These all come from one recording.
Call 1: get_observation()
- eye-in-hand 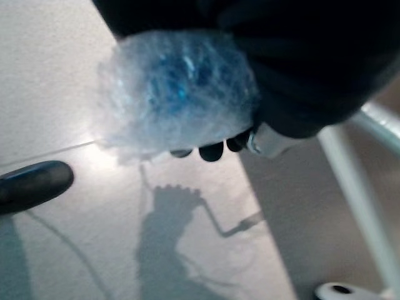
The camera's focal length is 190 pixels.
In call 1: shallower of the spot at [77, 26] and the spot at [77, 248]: The spot at [77, 248].
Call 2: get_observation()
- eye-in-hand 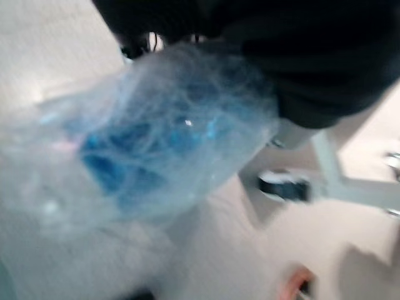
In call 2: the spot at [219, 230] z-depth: 51.4 cm.
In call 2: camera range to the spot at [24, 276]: 32.4 cm.
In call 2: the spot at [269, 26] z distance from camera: 6.3 cm.
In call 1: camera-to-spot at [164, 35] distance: 7.7 cm.
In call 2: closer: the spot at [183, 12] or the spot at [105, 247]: The spot at [183, 12].
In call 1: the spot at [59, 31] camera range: 46.6 cm.
